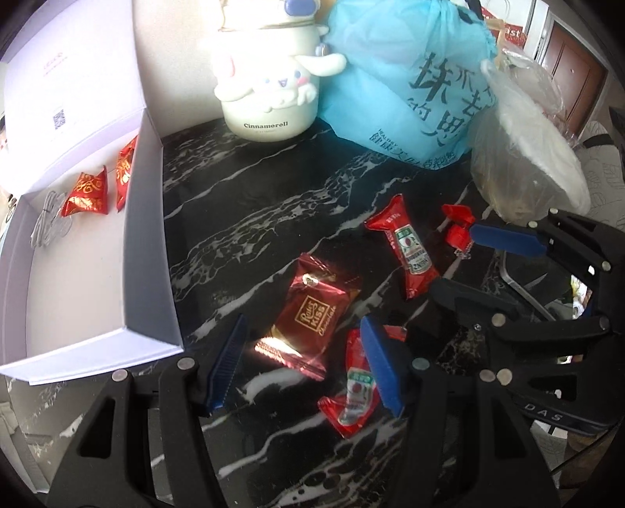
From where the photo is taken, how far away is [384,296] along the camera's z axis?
0.496ft

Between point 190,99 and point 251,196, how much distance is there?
6.04 inches

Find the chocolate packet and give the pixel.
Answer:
[309, 313]

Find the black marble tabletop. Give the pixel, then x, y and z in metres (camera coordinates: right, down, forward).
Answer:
[250, 219], at (-0.041, -0.024, 0.177)

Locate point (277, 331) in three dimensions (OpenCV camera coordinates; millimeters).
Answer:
(-15, 44, 125)

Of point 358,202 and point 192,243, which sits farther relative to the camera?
point 358,202

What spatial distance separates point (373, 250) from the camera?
0.548 ft

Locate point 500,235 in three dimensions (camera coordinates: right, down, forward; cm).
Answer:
(12.6, -1.0, 11.6)

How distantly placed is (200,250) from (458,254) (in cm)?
20.1

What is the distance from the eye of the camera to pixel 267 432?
109 millimetres

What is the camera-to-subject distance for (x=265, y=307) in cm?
14.6

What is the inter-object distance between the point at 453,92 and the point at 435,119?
0.094ft

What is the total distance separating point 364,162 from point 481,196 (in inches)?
5.39

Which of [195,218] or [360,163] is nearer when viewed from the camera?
[195,218]

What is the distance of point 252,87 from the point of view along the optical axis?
0.144 metres

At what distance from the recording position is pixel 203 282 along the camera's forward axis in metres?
0.152

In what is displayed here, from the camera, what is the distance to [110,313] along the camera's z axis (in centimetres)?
13.4

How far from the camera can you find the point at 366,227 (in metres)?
0.177

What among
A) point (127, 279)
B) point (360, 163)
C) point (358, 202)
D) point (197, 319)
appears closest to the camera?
point (127, 279)
